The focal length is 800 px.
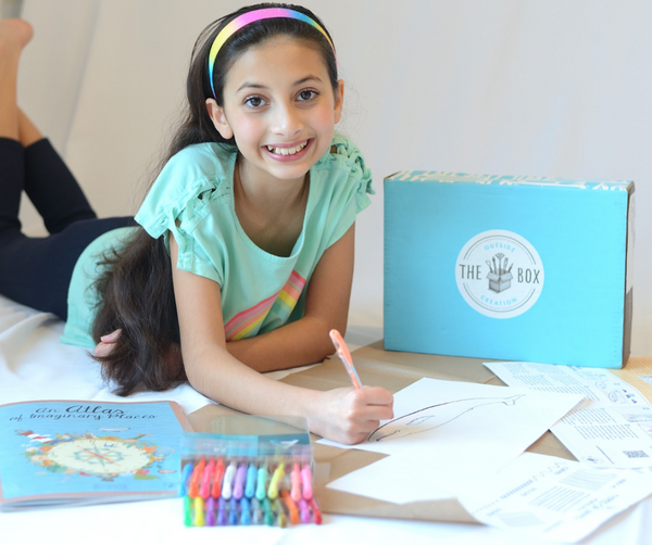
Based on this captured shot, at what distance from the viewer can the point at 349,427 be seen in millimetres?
930

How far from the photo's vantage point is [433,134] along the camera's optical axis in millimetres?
2131

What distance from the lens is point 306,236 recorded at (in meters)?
1.33

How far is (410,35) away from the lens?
7.01 feet

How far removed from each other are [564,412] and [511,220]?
14.2 inches

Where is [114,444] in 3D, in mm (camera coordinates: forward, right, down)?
(950, -252, 206)

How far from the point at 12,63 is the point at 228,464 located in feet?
4.66

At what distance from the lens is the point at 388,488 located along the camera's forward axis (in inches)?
33.4

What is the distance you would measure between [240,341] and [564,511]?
2.01ft

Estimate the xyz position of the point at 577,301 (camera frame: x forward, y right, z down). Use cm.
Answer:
(128, 41, 5)

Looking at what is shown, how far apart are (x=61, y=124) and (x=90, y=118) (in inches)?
4.2

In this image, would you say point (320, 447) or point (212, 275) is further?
point (212, 275)

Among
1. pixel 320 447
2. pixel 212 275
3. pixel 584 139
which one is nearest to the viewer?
pixel 320 447

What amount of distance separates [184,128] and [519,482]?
0.77 metres

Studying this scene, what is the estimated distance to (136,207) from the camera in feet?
5.22

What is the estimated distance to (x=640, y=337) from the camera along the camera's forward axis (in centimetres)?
151

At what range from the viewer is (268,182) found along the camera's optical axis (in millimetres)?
1252

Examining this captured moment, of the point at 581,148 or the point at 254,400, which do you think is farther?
the point at 581,148

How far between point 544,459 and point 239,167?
0.65m

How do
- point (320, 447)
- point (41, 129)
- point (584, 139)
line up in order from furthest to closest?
1. point (41, 129)
2. point (584, 139)
3. point (320, 447)

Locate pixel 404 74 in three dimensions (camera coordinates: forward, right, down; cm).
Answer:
(214, 21, -53)

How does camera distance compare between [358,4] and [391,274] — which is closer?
[391,274]

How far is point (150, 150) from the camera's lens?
2.32 metres
